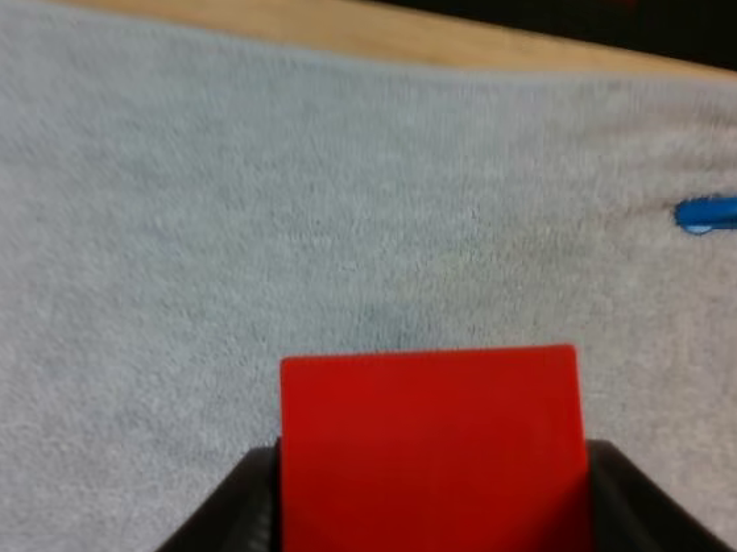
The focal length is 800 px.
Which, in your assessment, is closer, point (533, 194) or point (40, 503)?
point (40, 503)

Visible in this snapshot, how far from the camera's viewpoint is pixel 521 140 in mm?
355

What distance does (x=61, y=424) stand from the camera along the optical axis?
0.978 ft

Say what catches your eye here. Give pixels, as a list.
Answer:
- red cube [427,406]

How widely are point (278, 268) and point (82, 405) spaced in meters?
0.089

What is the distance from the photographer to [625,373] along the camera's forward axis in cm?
32.5

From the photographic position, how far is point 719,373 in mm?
329

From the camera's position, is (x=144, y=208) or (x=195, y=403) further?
(x=144, y=208)

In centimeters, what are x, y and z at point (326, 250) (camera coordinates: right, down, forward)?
(-1.7, -1.0, 32.9)

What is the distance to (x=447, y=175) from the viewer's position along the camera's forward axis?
13.60 inches

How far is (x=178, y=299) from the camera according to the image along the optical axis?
1.040 ft

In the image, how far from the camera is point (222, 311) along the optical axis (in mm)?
317

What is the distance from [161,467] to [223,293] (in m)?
0.069

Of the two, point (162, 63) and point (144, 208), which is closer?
point (144, 208)

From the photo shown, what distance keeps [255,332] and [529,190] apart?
0.435ft

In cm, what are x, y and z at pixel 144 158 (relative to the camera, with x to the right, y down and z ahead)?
(-9.3, -4.9, 33.5)

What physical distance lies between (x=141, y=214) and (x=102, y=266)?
2.6 centimetres

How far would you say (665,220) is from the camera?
348 mm
